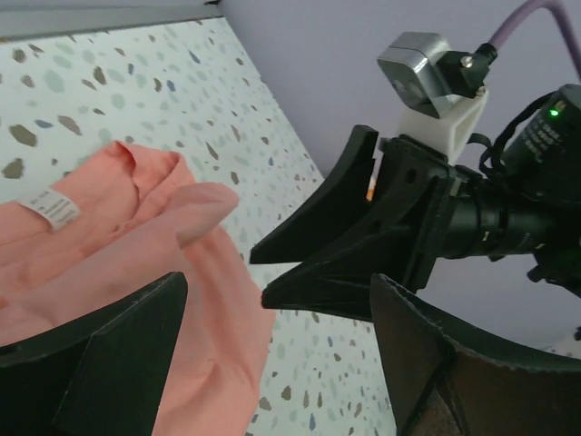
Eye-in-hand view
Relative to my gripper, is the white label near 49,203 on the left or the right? Should be left.
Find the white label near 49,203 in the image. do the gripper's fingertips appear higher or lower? In the image, the gripper's fingertips appear lower than the white label near 49,203.
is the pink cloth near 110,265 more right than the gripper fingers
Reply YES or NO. NO
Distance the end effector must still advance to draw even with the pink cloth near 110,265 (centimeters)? About 4.0 centimeters along the axis.
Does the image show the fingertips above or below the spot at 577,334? The fingertips appear above the spot at 577,334 in the image.
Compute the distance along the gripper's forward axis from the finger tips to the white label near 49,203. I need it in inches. 3.9 inches forward.
